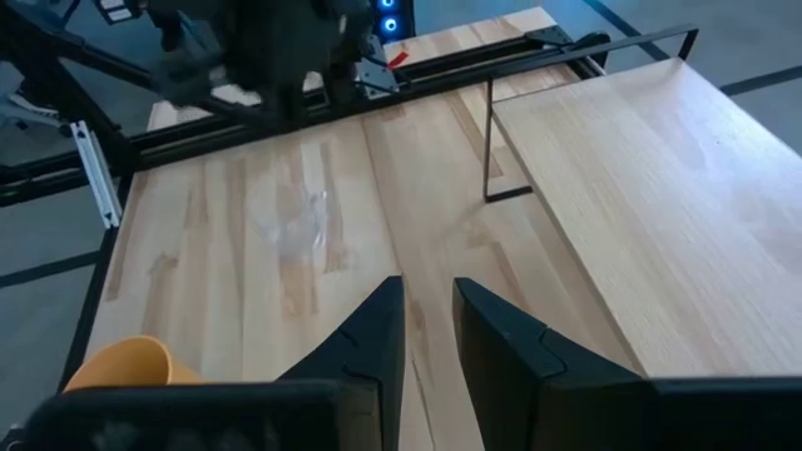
Question: The cup at pixel (134, 362) — left of the gripper or not?
Answer: Yes.

Question: if the hand moves 420 millimetres straight ahead, does it still fall short of the cup at pixel (134, 362)
Answer: No.

Question: Looking at this wrist-camera photo, should the end effector go up or down to be pointed right at the cup at pixel (134, 362)?
Answer: Down.

